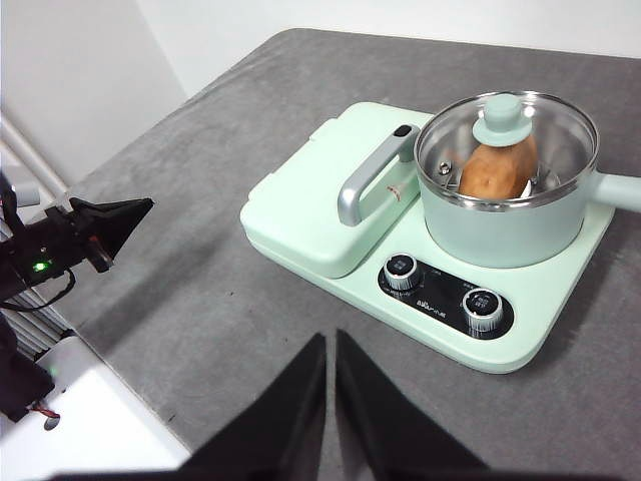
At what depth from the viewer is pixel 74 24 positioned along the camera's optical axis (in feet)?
4.282

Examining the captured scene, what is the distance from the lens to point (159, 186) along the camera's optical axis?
77.5 centimetres

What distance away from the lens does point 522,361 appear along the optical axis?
377mm

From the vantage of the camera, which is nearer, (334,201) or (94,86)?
(334,201)

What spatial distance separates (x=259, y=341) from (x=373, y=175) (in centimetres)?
22.5

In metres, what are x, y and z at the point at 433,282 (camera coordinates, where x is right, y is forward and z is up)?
(0.102, 0.439, -0.042)

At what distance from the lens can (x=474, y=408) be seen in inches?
15.97

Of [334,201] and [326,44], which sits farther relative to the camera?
[326,44]

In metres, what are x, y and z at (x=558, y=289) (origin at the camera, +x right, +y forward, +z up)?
(0.203, 0.402, -0.044)

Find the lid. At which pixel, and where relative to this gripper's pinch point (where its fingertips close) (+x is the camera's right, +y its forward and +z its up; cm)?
[504, 118], offset (14.8, 26.2, 13.2)

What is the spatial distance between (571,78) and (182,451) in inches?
28.07

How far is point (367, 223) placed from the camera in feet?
1.554

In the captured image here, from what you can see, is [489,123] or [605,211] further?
[605,211]

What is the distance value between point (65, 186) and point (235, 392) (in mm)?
1249

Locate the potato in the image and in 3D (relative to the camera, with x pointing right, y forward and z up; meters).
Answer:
[497,170], at (0.152, 0.407, 0.061)

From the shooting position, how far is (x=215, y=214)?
685mm

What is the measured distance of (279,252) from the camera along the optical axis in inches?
20.18

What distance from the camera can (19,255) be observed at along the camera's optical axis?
44.6 centimetres

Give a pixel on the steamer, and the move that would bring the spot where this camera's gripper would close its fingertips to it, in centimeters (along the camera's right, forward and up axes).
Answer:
[506,236], offset (15.5, 27.4, 3.1)

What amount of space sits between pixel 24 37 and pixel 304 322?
1245mm
